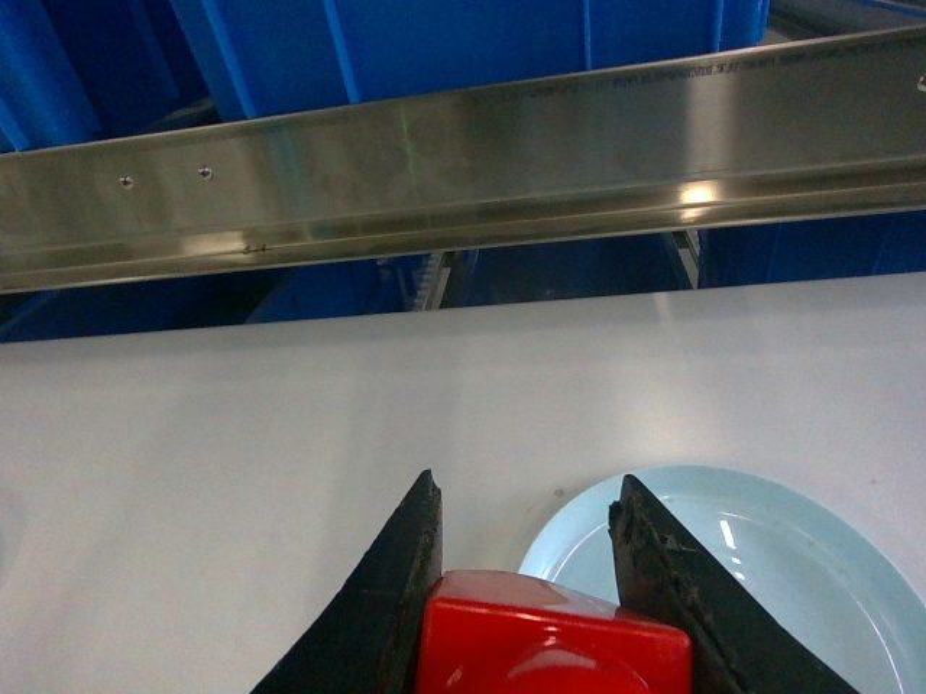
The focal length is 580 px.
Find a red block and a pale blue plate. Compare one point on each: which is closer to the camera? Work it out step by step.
Red block: pixel (557, 642), depth ≈ 6.8 cm
Pale blue plate: pixel (782, 566), depth ≈ 28.2 cm
Depths: 6.8 < 28.2
Closer to the camera: red block
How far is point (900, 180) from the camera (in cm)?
33.7
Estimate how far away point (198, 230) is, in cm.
40.0
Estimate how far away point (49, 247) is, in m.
0.424
